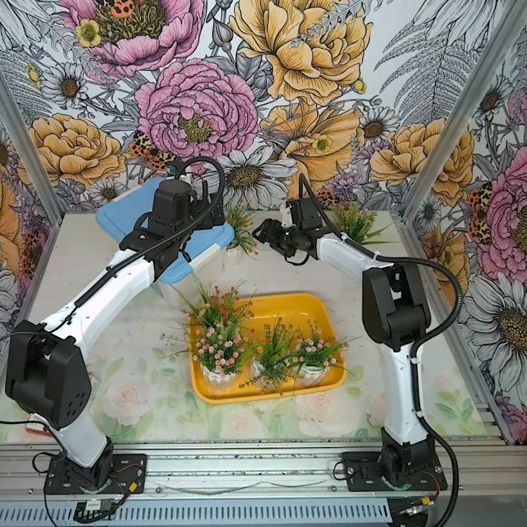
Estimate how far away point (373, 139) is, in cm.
107.0
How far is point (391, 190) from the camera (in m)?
1.221
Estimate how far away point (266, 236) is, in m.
0.954
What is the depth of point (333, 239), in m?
0.756
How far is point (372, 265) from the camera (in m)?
0.642
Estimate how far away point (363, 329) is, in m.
0.653
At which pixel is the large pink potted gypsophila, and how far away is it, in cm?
(219, 346), 78.3 cm
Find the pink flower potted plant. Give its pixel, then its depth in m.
(315, 356), 0.770 m
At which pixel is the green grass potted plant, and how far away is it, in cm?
(364, 225), 99.4 cm
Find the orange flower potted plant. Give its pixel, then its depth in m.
(275, 359), 0.759 m
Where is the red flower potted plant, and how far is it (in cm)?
(231, 304), 87.8 cm
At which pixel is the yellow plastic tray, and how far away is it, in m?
(301, 312), 0.975 m
